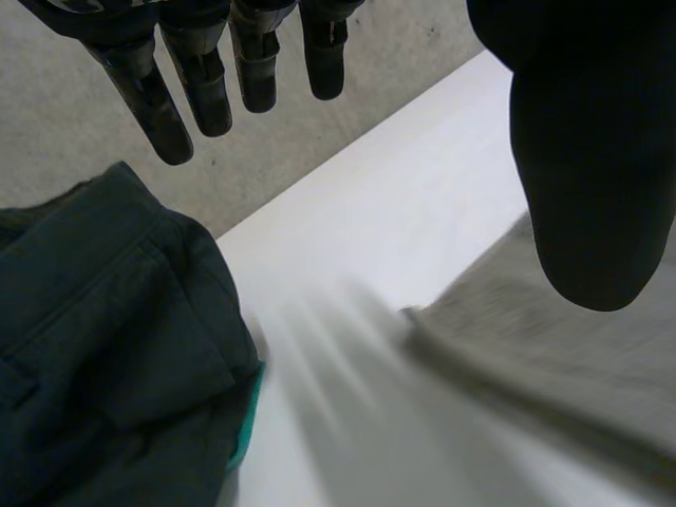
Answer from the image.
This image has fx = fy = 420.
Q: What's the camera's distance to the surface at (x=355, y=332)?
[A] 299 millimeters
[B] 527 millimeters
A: A
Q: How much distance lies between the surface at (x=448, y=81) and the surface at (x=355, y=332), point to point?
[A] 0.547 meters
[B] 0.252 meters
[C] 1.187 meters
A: A
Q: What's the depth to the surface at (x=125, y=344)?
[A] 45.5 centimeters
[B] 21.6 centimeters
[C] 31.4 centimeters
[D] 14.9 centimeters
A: B
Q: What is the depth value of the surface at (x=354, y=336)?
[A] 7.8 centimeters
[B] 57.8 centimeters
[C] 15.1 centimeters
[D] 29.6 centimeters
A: D
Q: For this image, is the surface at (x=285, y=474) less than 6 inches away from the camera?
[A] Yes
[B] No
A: B
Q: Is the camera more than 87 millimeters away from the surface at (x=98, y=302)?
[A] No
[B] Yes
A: B
